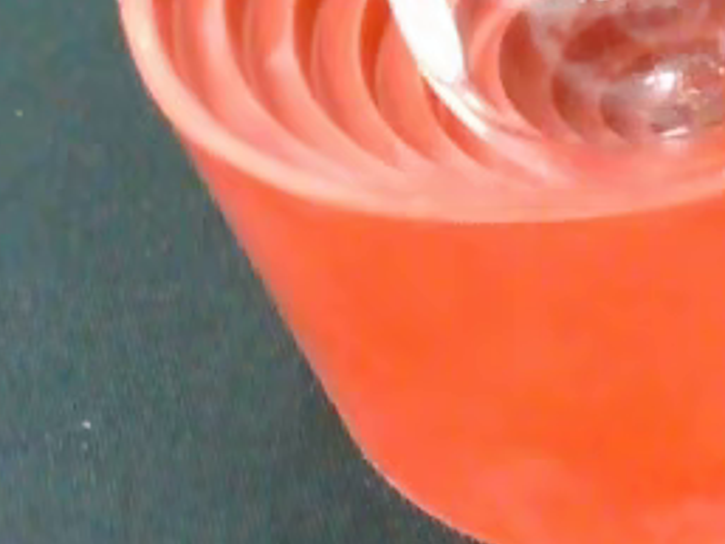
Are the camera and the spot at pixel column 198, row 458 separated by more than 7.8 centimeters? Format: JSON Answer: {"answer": true}
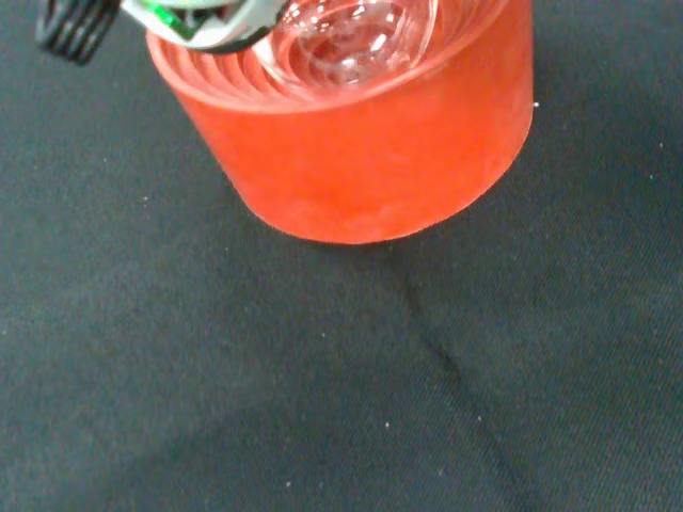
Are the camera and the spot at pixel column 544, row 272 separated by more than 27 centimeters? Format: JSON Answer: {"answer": false}
